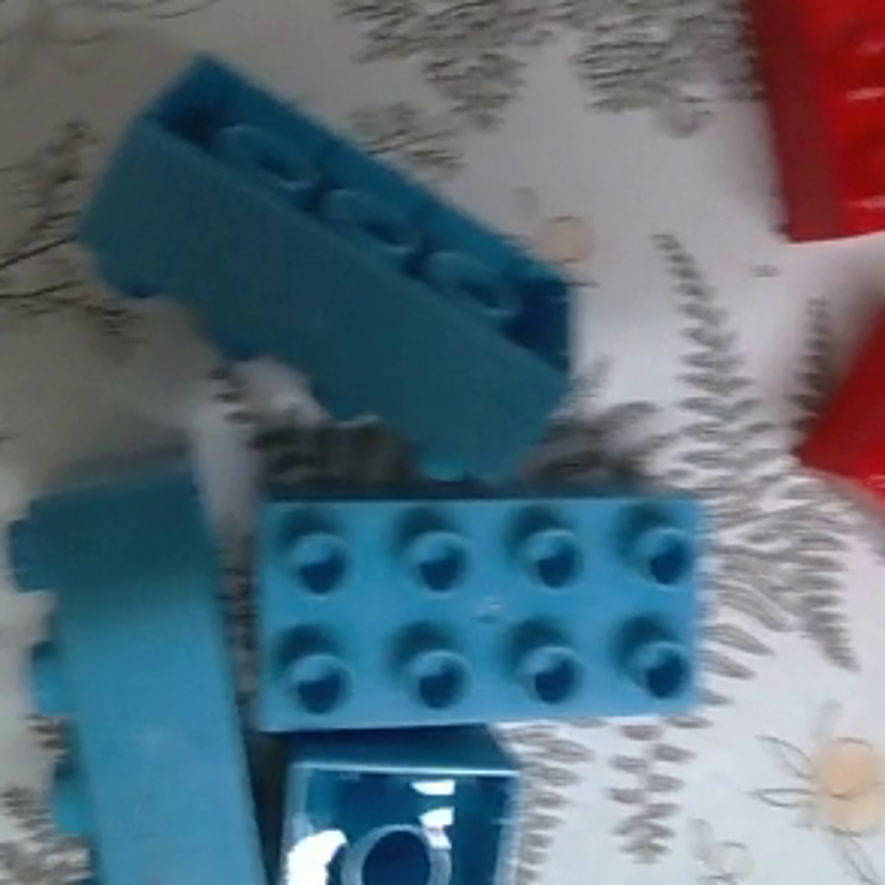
Moving the blue brick at (314,257) horizontally to reach the red lego at (868,1): right or left?
a. right b. left
=> a. right
To get to the blue brick at (314,257), what vertical direction in the photo does the red lego at (868,1) need to move in?
a. up b. down
=> b. down
